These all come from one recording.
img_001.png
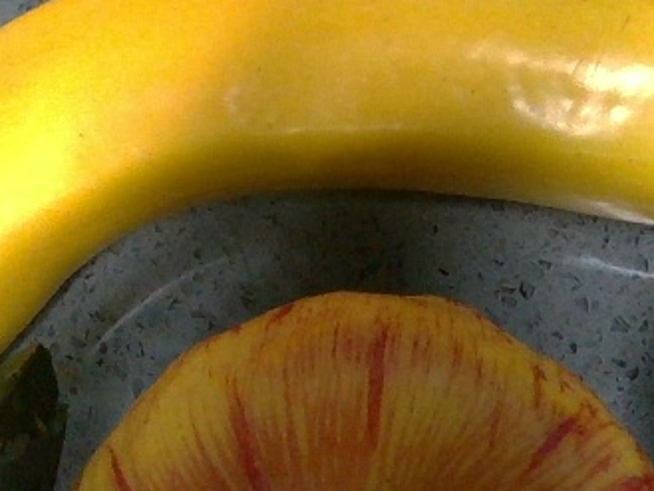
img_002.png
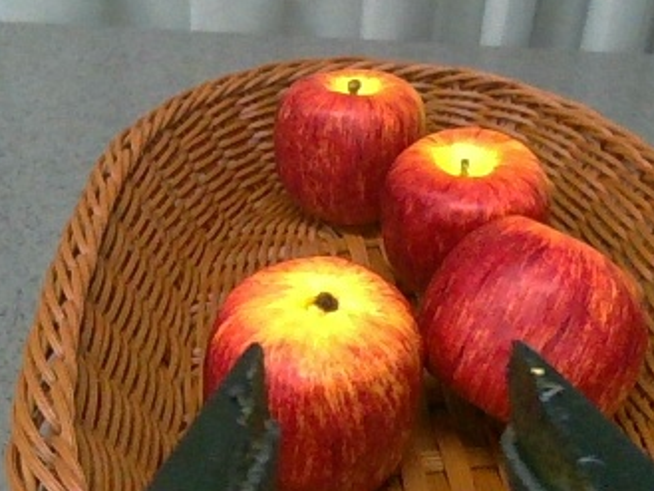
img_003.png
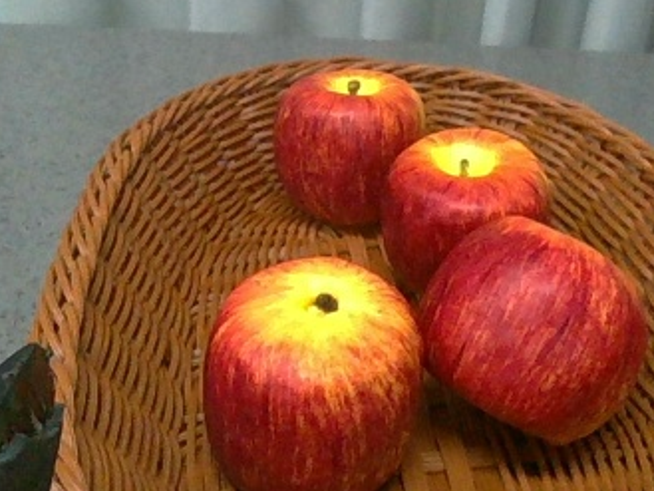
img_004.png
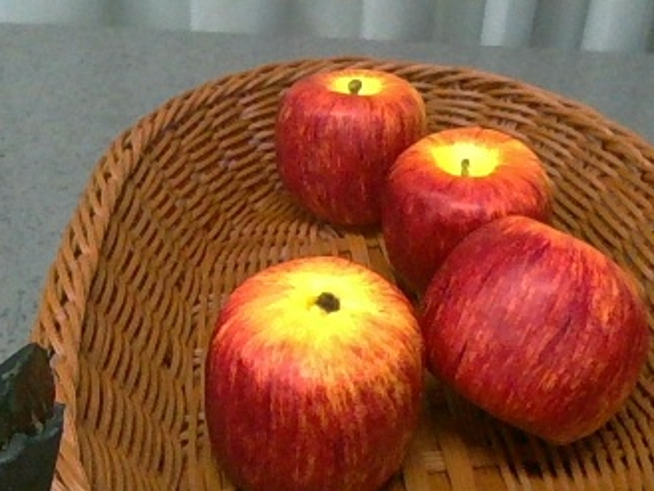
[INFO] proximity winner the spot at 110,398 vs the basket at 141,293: The spot at 110,398
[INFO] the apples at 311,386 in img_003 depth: 8.7in
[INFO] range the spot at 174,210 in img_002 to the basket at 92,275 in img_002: 3.7in
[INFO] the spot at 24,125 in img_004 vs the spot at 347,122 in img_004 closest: The spot at 347,122 in img_004
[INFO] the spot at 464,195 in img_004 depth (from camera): 11.7in
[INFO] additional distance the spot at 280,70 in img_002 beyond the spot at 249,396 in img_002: 12.4in
